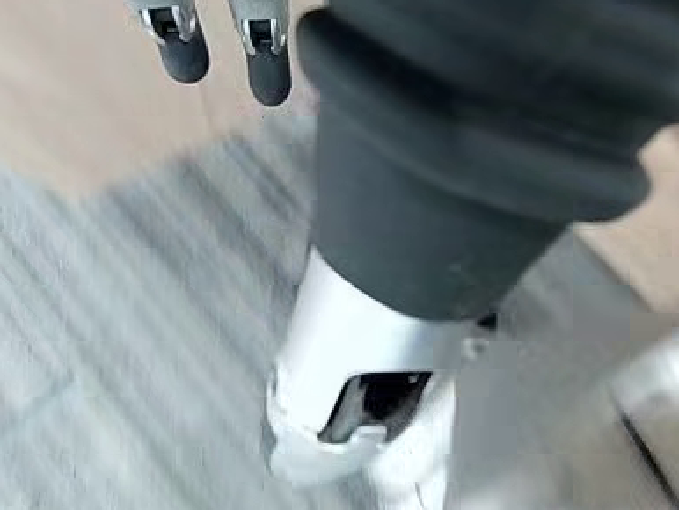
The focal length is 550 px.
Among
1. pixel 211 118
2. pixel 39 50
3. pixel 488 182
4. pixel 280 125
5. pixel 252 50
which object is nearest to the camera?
pixel 488 182

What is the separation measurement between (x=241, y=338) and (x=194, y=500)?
16.6 cm

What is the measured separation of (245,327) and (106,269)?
17.1 cm

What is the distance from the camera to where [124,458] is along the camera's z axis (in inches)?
22.35

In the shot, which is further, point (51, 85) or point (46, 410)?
point (46, 410)

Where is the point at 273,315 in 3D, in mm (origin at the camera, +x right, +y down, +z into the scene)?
(-72, 65, 596)

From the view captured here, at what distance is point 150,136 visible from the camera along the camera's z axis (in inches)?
20.38

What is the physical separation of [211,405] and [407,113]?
0.568 meters

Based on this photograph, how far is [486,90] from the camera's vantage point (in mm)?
54

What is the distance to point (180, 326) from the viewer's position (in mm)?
593

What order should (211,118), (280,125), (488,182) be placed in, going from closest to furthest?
1. (488,182)
2. (211,118)
3. (280,125)

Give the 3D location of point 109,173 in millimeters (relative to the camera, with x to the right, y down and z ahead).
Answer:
(-237, -85, 551)

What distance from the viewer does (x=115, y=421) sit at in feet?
1.885

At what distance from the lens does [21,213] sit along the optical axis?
616 mm

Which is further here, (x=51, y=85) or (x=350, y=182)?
(x=51, y=85)

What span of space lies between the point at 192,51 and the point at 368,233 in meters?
0.126

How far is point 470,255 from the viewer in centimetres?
6.5

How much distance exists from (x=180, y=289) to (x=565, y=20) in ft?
1.930

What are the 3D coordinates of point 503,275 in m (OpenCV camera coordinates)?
(0.019, 0.002, 0.067)

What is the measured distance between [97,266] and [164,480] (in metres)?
0.240

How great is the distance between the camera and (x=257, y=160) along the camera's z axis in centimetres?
62.9

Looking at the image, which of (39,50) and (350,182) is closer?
(350,182)

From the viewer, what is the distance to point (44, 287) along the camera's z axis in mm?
600
